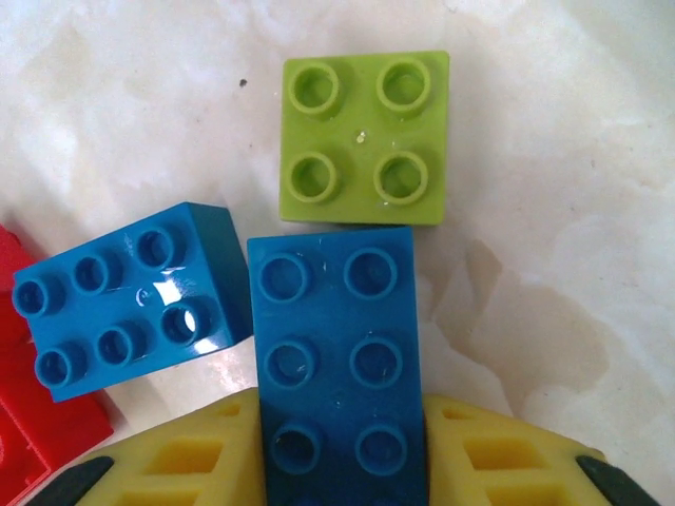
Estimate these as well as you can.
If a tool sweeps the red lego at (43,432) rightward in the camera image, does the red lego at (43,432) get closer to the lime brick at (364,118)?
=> Yes.
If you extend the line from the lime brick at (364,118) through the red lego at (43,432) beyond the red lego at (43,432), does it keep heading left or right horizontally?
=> Left.
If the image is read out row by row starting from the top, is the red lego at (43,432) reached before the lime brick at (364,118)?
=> No.
